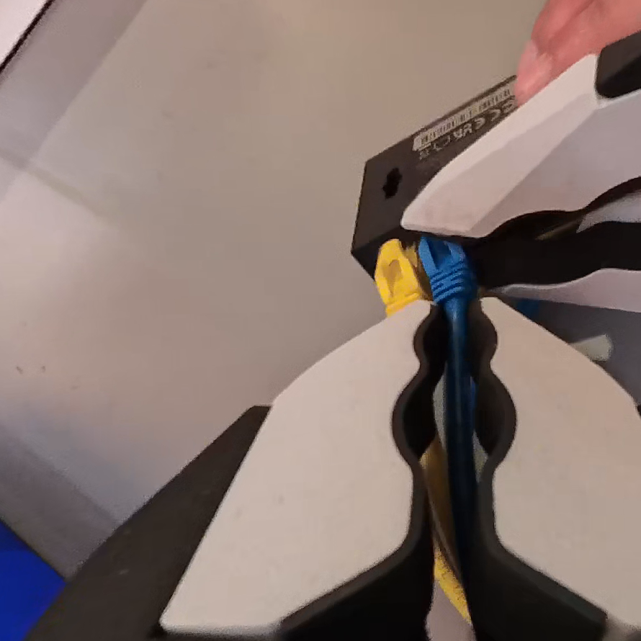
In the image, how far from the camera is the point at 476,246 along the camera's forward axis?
5.98 inches

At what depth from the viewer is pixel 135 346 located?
28.5 cm

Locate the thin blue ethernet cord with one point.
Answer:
[459, 418]

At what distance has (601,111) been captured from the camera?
0.098 meters

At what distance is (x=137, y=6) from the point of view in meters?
0.351

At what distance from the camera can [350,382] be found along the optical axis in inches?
3.94

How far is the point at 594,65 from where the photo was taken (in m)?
0.101

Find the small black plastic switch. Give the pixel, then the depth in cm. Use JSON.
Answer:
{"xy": [390, 190], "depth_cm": 17.5}

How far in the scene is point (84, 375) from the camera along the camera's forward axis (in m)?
0.295
